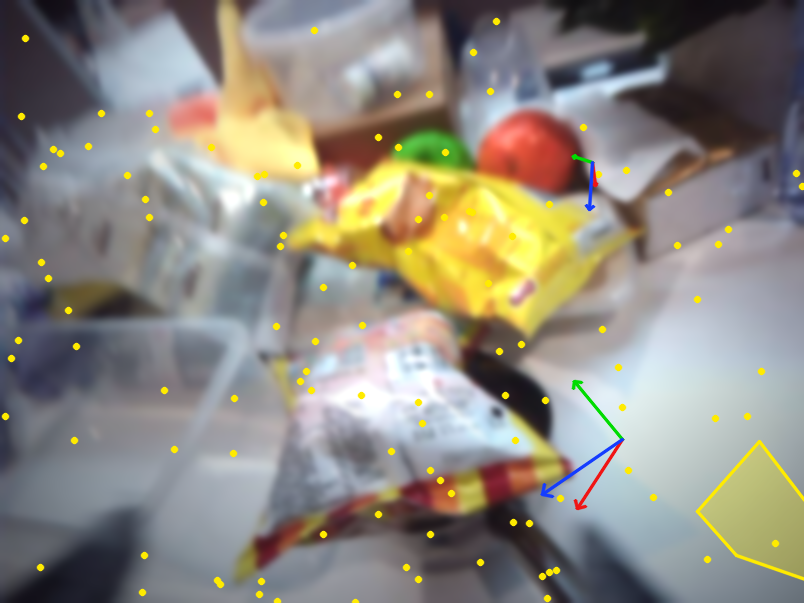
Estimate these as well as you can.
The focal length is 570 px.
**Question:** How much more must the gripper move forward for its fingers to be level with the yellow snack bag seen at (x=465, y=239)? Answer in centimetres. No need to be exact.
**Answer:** about 25cm

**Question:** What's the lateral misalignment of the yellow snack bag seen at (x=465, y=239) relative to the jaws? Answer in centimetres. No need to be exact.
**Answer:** 4cm to the right

